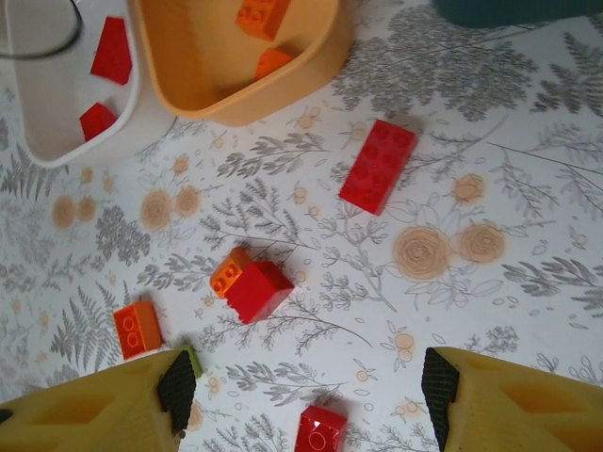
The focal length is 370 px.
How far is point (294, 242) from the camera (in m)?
0.308
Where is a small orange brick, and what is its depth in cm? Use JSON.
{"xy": [230, 274], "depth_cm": 29.6}
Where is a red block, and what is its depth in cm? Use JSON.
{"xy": [261, 293], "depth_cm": 28.1}
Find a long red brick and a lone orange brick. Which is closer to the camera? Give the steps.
Long red brick: at (378, 164), depth ≈ 26.4 cm
Lone orange brick: at (138, 330), depth ≈ 34.9 cm
Compare the depths: 26.4 < 34.9
Answer: long red brick
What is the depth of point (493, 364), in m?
0.079
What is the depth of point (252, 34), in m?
0.326
